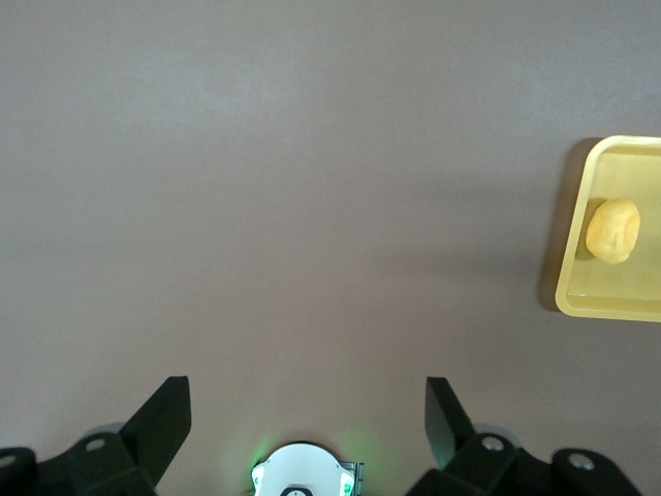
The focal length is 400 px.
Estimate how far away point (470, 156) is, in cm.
55.9
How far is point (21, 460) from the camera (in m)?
0.097
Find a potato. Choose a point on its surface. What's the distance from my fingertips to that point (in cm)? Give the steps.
Where the fingertips would meet: at (308, 403), depth ~ 16.4 cm
Potato: at (612, 230), depth ~ 54.1 cm
Ahead = object depth - fingertip depth = 54.1 - 16.4 = 37.7 cm
Right of the fingertips ~ 39.1 cm
Down from the fingertips ~ -9.1 cm
Straight-line distance = sqrt(ahead**2 + right**2 + down**2) = sqrt(37.7**2 + 39.1**2 + (-9.1)**2) = 55.1 cm
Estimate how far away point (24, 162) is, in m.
0.602
